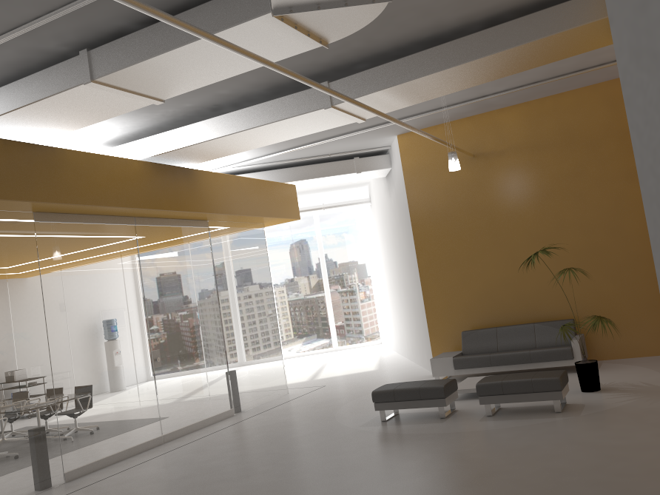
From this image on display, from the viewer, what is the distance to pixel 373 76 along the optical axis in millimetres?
7778

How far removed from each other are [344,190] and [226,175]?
24.3 ft

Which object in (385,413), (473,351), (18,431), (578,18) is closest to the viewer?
(578,18)

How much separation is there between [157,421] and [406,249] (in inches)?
236

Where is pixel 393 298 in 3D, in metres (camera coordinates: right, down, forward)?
(1.55, 1.25, 16.08)

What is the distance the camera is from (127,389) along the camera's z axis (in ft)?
29.5

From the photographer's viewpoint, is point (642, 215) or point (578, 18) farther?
point (642, 215)

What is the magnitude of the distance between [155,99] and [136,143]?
100 inches

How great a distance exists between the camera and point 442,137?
39.1 ft

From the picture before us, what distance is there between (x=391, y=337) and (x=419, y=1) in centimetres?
1199

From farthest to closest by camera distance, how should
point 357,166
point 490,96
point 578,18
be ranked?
point 357,166 → point 490,96 → point 578,18

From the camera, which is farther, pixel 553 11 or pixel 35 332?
pixel 35 332

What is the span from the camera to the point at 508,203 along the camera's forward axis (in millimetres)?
11369

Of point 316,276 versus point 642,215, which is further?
point 316,276

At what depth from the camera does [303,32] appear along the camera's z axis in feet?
19.2

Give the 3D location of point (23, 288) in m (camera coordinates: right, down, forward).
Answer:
(-3.62, 0.48, 7.81)

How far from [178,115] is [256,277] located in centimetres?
394

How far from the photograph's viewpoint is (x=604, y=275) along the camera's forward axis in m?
10.7

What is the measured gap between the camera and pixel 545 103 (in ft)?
36.3

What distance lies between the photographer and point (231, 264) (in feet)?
37.8

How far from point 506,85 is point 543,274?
3.27 meters

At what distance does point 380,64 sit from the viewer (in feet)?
27.0

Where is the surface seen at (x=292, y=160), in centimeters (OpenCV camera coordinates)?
(-74, -174, 1306)
